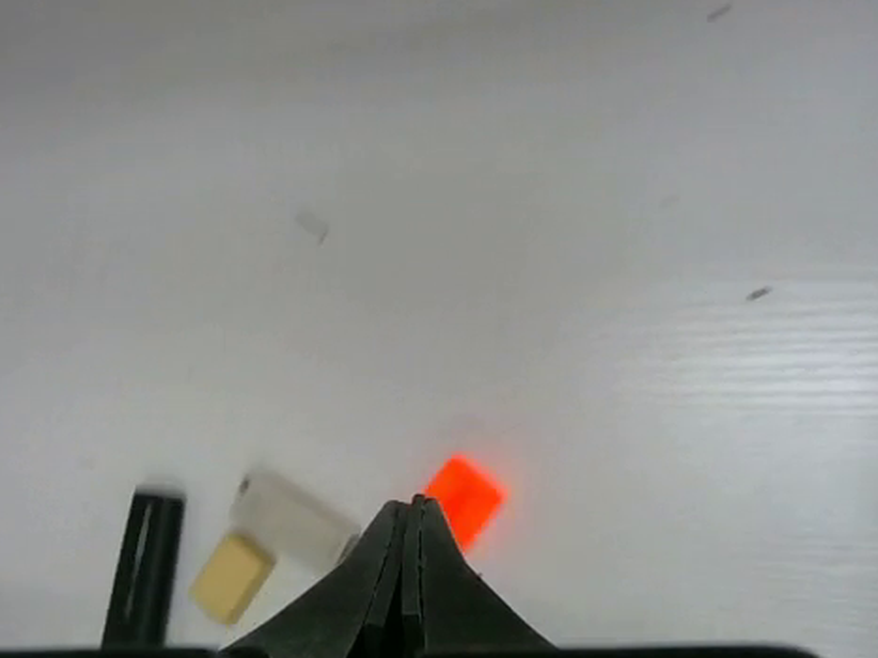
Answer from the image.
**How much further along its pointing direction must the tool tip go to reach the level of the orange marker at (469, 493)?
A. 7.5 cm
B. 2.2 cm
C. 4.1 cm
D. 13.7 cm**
A.

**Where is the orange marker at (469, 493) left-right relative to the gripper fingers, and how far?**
right: 1.6 cm

